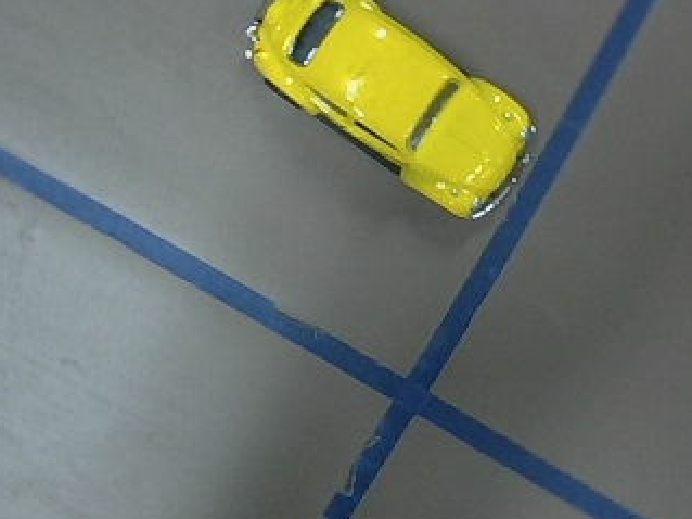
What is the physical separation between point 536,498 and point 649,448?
49 mm

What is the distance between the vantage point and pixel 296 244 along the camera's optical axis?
1.282ft

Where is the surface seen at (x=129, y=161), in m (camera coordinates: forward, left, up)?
(0.385, 0.083, 0.038)

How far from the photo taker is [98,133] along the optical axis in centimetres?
38.4

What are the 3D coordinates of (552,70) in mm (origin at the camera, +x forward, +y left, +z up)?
(388, -80, 73)

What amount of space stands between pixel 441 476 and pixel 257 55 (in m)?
0.178

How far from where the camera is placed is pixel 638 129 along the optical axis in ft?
1.283

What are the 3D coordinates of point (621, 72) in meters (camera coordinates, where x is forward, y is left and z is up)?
(0.389, -0.107, 0.072)

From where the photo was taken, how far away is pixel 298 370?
39.4 centimetres

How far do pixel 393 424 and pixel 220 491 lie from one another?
7.3 centimetres

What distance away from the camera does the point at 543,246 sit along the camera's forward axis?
394 millimetres

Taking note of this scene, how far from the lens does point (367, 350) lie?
15.55 inches

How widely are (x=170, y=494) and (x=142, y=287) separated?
0.270ft

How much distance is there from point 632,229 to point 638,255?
0.035ft

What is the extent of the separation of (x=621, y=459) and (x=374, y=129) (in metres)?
0.167

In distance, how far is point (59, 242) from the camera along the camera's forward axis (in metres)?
0.387

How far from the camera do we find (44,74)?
38.1 centimetres

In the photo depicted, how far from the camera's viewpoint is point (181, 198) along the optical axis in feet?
1.271
